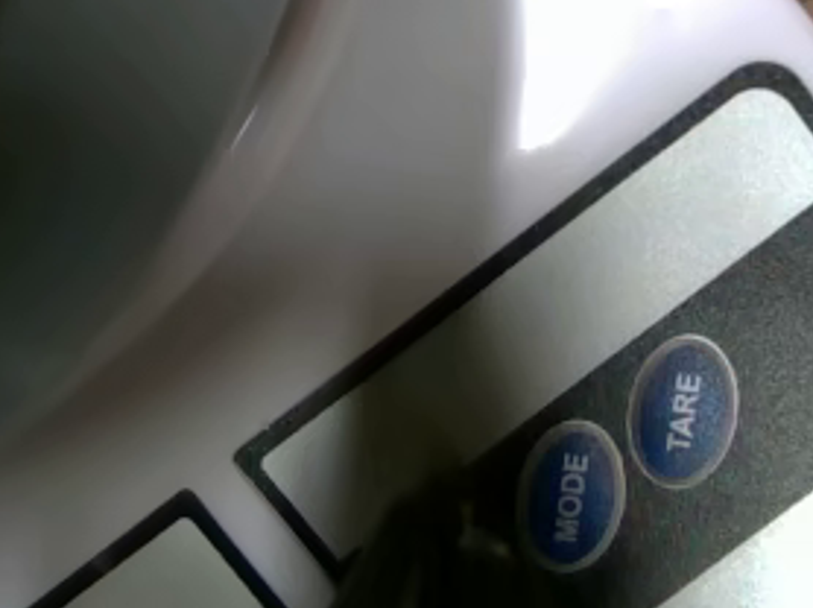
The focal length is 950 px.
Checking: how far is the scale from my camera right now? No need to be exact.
4 inches
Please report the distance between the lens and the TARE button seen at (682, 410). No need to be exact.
4 inches
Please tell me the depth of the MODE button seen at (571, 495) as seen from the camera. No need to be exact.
4 inches
